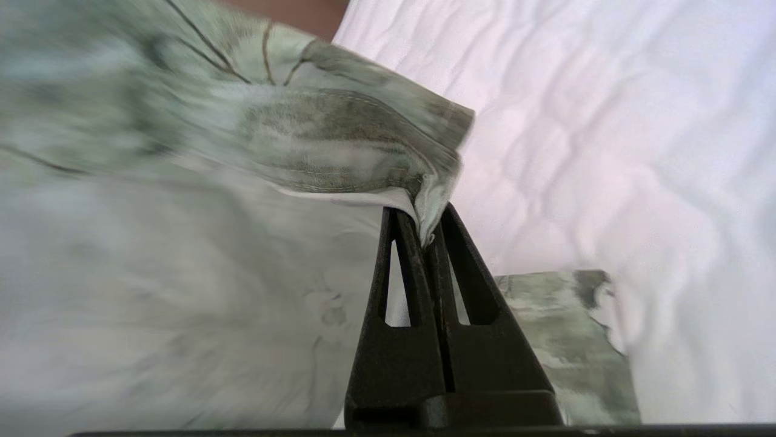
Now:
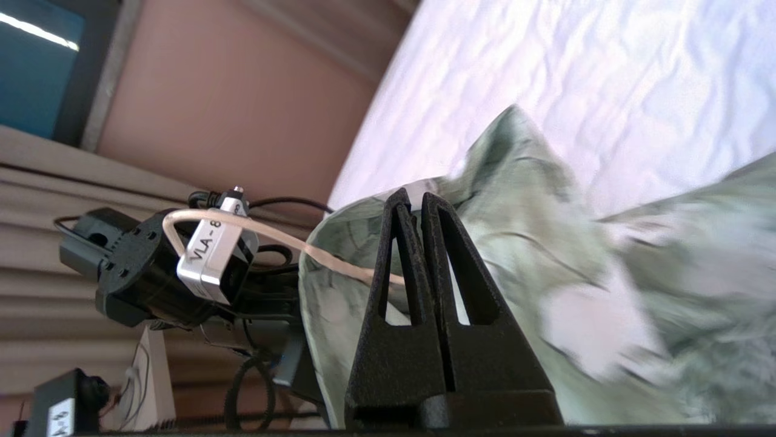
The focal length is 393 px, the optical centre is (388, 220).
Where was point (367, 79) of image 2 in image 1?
hidden
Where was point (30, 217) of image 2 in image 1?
out of view
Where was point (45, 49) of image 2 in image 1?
out of view
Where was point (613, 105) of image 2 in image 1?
[602, 49]
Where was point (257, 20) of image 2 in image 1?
out of view
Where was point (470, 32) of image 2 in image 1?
out of view
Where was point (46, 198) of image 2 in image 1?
out of view
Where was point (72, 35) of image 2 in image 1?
out of view
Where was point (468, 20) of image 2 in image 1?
out of view
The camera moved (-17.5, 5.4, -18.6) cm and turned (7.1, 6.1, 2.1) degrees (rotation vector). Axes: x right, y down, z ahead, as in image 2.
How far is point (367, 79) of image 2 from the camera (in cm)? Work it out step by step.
Same point in image 1: hidden, so can't triangulate
Depth by eye ≈ 172.9 cm
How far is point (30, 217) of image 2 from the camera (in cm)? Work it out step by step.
Same point in image 1: out of view, so can't triangulate
Depth by eye ≈ 113.8 cm
